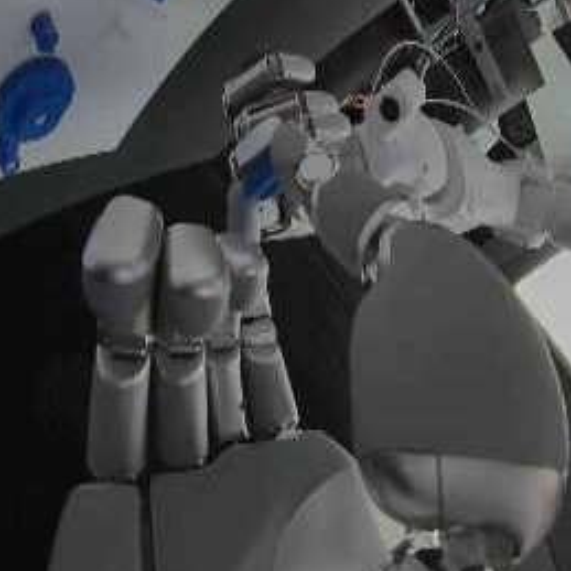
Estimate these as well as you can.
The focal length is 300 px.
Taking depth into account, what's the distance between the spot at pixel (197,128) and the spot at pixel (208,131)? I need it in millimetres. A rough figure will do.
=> 65 millimetres.
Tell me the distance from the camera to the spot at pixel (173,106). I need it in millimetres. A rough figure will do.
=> 352 millimetres.
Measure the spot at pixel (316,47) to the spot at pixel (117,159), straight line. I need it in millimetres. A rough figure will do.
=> 416 millimetres.
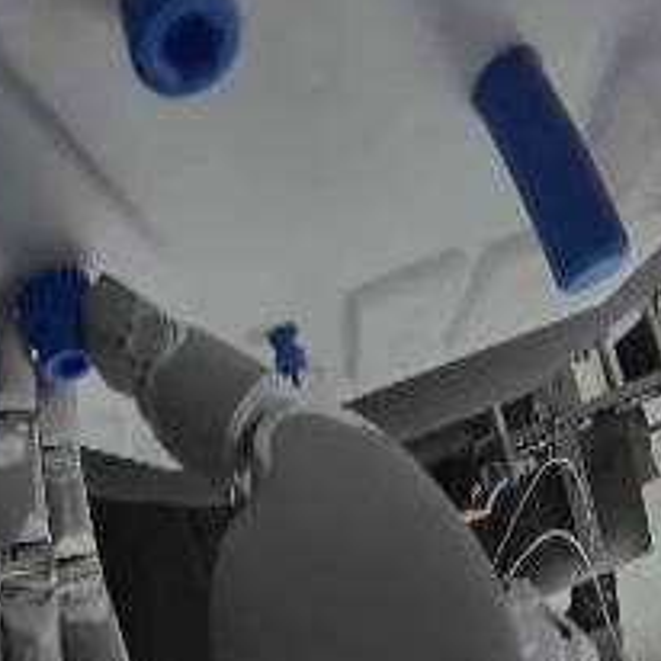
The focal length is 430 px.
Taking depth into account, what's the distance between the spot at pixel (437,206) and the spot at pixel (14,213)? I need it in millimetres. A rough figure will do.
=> 119 millimetres.
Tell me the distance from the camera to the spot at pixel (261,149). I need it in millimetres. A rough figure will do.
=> 91 millimetres.
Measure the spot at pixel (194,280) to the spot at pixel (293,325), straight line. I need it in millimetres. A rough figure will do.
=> 62 millimetres.
